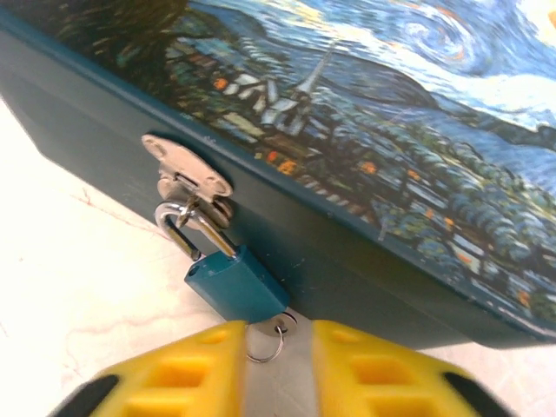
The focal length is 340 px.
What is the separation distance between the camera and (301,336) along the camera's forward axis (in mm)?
125

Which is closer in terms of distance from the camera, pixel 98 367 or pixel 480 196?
pixel 480 196

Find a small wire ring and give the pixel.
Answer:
(263, 344)

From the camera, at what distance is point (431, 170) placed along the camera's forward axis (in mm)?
73

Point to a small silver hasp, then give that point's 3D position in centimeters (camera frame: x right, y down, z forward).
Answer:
(188, 165), at (-1.8, -1.0, 7.3)

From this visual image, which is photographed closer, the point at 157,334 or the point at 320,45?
the point at 320,45

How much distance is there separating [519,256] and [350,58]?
58 millimetres

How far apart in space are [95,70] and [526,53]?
0.12 meters

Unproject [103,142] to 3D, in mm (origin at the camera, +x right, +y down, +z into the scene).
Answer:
(-48, -19, 95)

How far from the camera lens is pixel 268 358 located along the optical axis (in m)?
0.12

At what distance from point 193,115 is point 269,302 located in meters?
0.06

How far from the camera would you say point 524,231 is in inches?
2.77

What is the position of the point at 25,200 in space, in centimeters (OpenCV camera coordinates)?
(-9.4, -0.4, 12.8)

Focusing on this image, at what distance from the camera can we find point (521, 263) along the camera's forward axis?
67 millimetres

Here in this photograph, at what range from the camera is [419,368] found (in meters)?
0.07

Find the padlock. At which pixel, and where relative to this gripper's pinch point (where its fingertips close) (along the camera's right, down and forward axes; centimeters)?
(234, 281), offset (-1.3, -1.4, 0.7)

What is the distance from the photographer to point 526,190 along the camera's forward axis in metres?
0.07

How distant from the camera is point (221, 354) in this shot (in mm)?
72

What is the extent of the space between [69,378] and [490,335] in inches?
4.62
